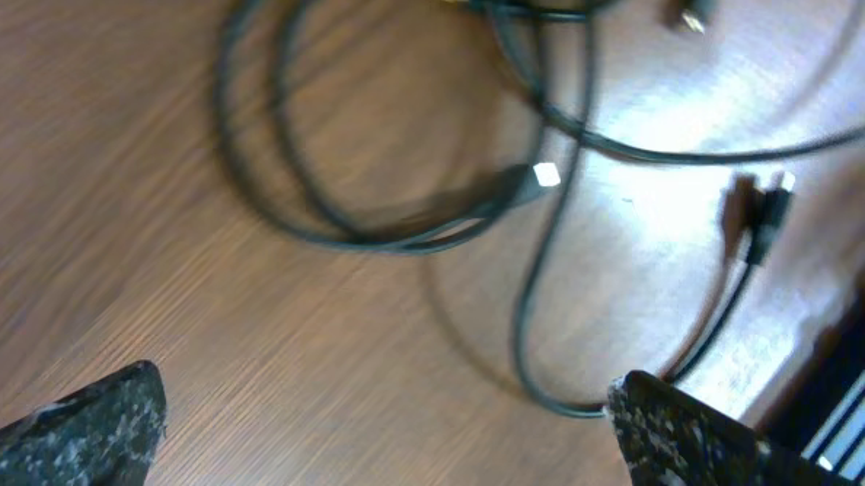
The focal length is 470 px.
whats the distance gripper tips -> the small plug at (769,211)
Use a full sentence. Answer: Measured at the fingertips, my distance to the small plug at (769,211) is 0.260 meters.
